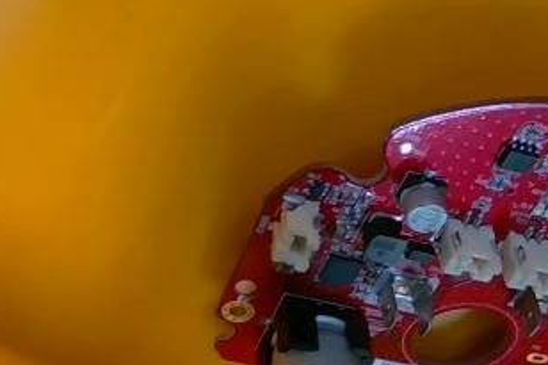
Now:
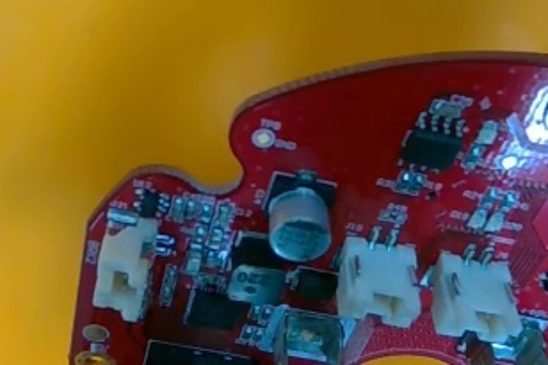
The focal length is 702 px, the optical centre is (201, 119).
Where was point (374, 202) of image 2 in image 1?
moved
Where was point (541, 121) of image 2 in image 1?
moved
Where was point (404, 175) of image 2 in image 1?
moved
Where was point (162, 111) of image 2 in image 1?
[444, 26]
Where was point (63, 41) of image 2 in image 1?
out of view
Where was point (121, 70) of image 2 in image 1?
out of view
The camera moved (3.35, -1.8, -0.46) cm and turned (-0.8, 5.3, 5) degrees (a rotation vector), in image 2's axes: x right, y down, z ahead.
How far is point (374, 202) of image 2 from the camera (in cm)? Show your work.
In image 1: it moved, so can't triangulate
Depth by eye ≈ 8.2 cm
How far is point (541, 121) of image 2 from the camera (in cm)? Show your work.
In image 1: it moved, so can't triangulate
Depth by eye ≈ 7.4 cm
